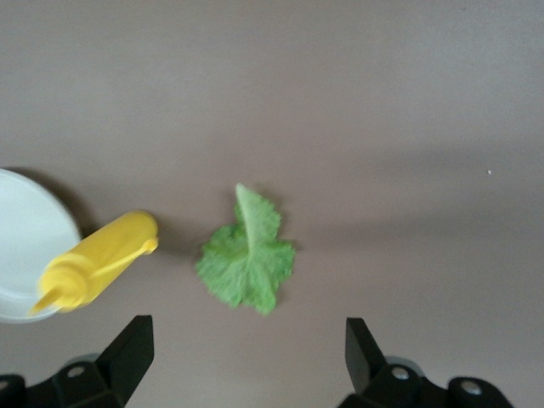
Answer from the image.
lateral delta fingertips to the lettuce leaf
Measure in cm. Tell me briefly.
Approximately 1.9 centimeters left.
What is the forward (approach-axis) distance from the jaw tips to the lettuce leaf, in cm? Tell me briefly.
Around 22.3 centimeters to go.
